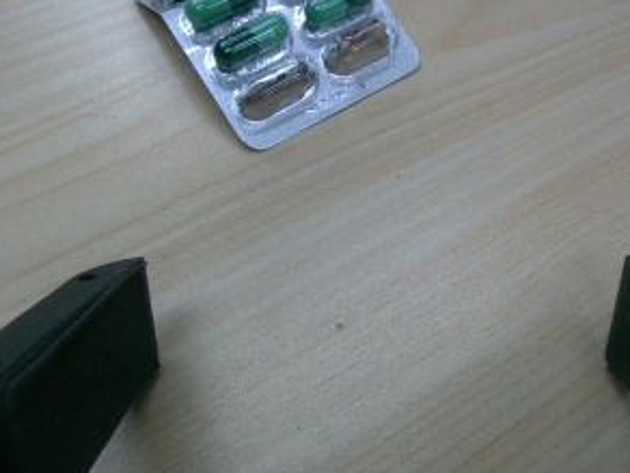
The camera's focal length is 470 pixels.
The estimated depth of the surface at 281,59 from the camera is 12.5 cm.
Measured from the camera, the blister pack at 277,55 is 12.5 cm away.
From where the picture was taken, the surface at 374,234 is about 11.2 cm away.
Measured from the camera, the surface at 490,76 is 13.4 cm away.
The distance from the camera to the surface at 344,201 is 11.6 cm.
